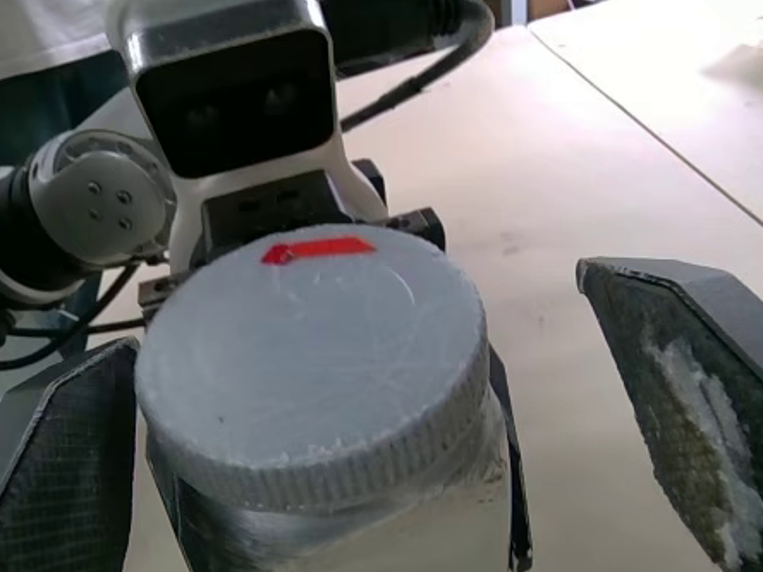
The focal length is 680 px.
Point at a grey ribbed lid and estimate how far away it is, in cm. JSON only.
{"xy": [305, 383], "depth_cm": 8.2}
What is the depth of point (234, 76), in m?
0.134
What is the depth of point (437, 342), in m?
0.083
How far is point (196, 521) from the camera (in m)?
0.088
